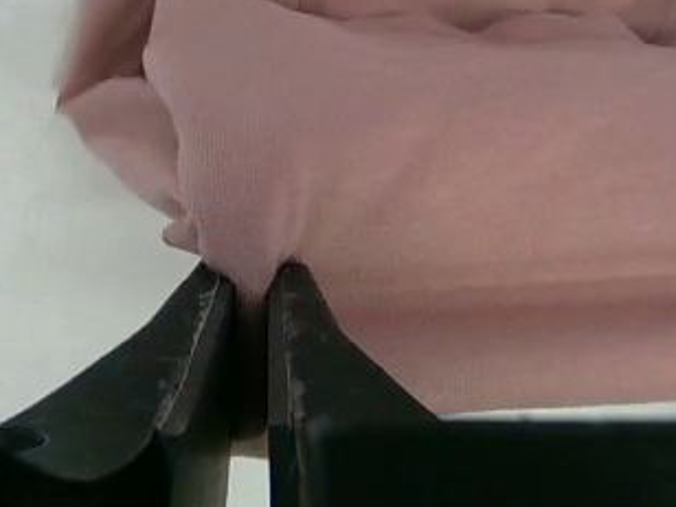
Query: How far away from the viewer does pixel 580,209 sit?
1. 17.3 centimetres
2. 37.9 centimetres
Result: 1.
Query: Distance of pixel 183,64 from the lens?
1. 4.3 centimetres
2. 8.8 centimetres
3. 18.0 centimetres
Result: 3.
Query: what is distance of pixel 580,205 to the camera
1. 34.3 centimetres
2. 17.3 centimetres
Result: 2.
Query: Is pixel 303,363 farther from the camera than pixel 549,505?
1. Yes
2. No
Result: 1.
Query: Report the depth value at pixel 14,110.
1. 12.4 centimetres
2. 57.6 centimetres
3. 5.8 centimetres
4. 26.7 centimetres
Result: 4.
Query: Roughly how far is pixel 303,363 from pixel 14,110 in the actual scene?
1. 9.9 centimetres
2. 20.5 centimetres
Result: 2.
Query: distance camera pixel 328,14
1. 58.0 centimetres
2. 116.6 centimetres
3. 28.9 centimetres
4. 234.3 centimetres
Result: 3.
